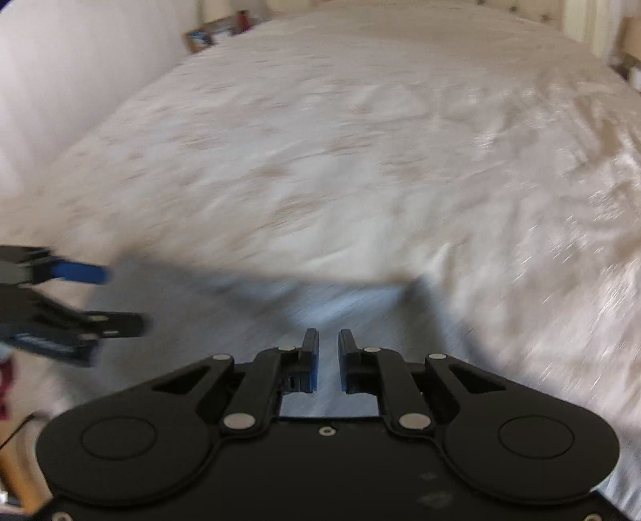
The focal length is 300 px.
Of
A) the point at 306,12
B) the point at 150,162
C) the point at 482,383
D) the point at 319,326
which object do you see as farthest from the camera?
the point at 306,12

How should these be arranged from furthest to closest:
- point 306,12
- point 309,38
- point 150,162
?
point 306,12, point 309,38, point 150,162

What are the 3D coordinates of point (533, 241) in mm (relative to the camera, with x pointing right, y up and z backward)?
(180, 25, -215)

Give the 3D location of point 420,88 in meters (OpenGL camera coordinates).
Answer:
(0.152, 0.295, -0.407)

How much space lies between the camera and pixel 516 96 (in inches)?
14.70

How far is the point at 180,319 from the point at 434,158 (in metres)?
0.30

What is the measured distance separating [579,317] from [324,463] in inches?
8.97

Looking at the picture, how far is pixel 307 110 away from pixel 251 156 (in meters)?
0.13

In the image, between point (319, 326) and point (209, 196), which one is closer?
point (319, 326)

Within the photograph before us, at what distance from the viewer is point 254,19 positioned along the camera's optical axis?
1.19 m

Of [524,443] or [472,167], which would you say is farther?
[472,167]

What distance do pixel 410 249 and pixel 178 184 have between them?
307 mm

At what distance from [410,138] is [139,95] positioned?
36.15 inches

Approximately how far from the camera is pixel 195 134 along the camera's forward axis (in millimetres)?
438

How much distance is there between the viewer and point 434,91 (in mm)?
395

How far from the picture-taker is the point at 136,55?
3.403 ft

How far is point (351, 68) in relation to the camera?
0.49 m

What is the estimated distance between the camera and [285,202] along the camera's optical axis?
0.29 metres

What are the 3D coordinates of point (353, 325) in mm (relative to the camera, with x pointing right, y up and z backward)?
(19, -39, -205)

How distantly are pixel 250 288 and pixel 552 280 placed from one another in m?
0.25

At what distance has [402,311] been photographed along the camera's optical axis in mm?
204

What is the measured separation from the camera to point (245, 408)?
0.201 feet

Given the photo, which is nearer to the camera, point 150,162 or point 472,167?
point 472,167
